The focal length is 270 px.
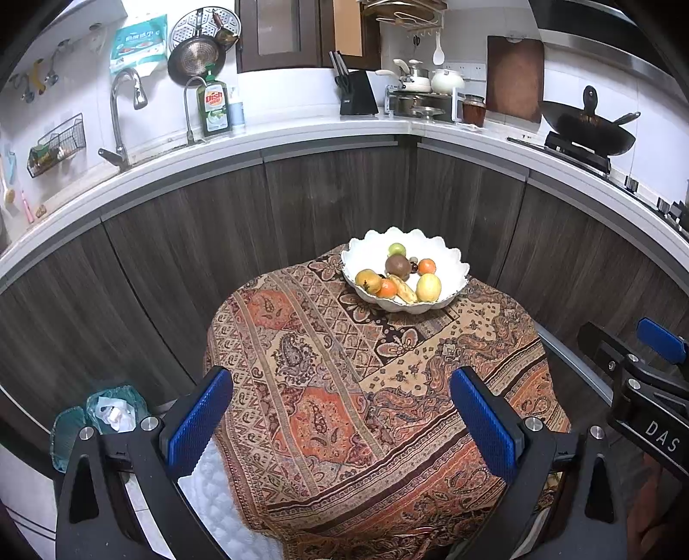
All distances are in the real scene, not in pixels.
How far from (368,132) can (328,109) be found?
615mm

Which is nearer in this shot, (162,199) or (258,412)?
(258,412)

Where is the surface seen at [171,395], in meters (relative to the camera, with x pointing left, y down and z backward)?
(0.593, 0.359, -0.738)

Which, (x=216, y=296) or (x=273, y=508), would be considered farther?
(x=216, y=296)

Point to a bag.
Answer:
(99,418)

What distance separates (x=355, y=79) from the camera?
2.892 ft

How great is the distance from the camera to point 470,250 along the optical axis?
2.166 feet

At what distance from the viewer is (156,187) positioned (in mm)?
424

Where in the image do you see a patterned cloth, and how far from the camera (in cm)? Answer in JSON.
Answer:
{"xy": [327, 388], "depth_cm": 40.0}

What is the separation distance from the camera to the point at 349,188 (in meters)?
0.690

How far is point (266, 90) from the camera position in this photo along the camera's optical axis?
829 mm

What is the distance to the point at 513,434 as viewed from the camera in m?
0.061

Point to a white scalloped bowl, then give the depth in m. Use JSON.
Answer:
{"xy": [452, 265], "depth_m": 0.583}

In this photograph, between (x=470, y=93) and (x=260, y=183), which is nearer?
(x=260, y=183)

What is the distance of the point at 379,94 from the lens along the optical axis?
1041 millimetres

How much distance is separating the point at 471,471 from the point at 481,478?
20mm

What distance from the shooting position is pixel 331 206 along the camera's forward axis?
69.5 centimetres

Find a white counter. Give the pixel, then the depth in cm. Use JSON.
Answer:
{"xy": [302, 129], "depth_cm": 51.1}

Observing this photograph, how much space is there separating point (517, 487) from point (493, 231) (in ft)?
2.166

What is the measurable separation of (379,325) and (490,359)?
0.226m

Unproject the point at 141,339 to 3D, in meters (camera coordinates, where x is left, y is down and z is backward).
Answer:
(0.557, 0.132, -0.579)

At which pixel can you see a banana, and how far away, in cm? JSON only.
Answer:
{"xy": [404, 290], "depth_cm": 53.9}

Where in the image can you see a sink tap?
(115,113)
